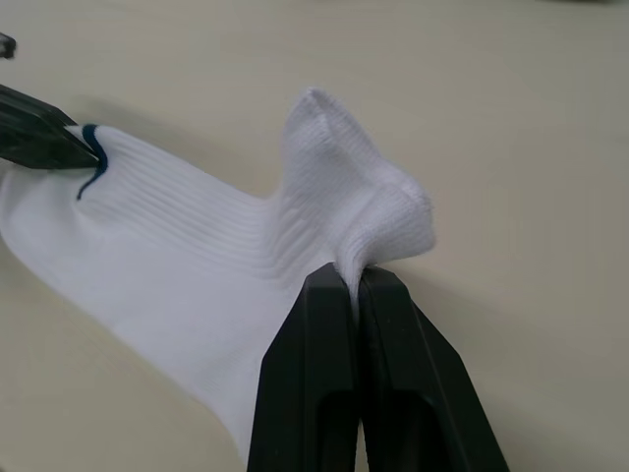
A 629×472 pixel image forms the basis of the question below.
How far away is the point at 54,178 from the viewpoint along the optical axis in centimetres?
19.3

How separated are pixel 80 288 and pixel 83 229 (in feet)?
0.100

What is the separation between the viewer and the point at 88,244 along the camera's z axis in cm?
17.6

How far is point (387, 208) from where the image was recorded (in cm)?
8.6

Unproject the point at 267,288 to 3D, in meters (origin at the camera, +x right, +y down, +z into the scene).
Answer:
(-0.016, 0.019, 0.133)

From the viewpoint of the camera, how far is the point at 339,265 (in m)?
0.081

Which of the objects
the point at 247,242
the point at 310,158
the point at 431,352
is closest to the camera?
the point at 431,352

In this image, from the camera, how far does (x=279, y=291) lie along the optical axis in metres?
0.129

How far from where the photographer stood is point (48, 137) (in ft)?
0.621

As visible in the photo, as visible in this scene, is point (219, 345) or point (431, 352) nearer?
point (431, 352)

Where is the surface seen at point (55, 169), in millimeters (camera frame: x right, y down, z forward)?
(-130, -32, 193)

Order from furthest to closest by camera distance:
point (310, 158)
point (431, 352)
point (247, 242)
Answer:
1. point (247, 242)
2. point (310, 158)
3. point (431, 352)

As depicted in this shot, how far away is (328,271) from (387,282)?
0.040ft

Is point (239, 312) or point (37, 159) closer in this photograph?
point (239, 312)

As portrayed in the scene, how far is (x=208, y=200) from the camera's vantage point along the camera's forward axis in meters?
0.174

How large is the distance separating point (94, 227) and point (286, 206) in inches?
4.56

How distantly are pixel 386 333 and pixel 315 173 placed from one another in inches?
1.96

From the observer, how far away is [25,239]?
0.590 ft

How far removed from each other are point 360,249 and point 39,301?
0.567 ft

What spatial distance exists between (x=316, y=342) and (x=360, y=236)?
0.029 metres

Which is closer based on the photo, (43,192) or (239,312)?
(239,312)

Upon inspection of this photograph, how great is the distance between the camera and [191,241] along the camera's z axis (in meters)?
0.165

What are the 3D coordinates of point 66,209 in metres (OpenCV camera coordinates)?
(-0.119, -0.011, 0.186)
